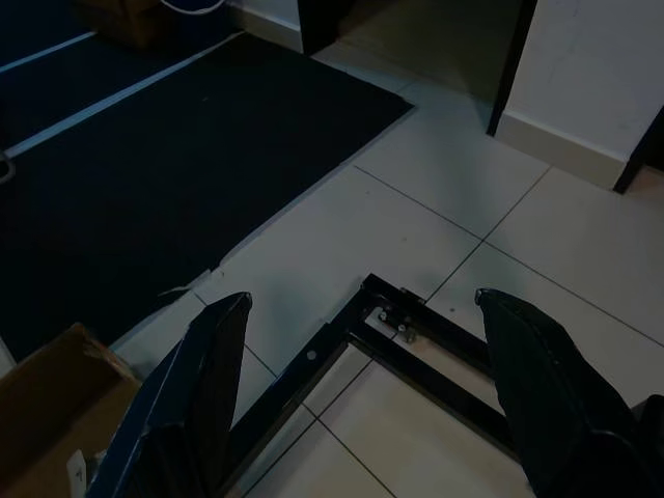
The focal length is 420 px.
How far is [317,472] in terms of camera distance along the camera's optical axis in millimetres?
732

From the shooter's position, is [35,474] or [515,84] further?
[515,84]

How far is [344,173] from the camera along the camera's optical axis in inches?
45.15

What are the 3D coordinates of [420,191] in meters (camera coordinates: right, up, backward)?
(0.227, 0.141, -1.085)

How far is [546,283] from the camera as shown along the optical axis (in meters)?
0.900

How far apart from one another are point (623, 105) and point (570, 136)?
0.429 ft

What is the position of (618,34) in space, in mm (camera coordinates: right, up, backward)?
(584, 431, -859)

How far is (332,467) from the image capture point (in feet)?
2.411

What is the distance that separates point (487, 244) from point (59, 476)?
0.954 meters

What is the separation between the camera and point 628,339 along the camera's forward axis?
822 millimetres

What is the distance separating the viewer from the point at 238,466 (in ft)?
2.052

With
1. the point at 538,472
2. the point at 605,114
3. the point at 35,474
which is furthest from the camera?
the point at 605,114

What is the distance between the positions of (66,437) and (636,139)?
51.91 inches

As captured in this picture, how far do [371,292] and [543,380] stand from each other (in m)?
0.711

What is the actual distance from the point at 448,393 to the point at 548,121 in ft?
2.462

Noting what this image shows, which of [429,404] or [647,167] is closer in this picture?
[429,404]

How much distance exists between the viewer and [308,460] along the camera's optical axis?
74.5 centimetres

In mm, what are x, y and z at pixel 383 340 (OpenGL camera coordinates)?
(89, -166, -740)

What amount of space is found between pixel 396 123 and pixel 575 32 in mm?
491

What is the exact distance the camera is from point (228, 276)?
38.34 inches

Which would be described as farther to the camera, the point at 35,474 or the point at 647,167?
the point at 647,167

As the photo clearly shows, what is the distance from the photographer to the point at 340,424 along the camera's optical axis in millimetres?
776

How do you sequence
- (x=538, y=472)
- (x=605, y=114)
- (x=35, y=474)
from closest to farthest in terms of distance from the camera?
(x=538, y=472)
(x=35, y=474)
(x=605, y=114)
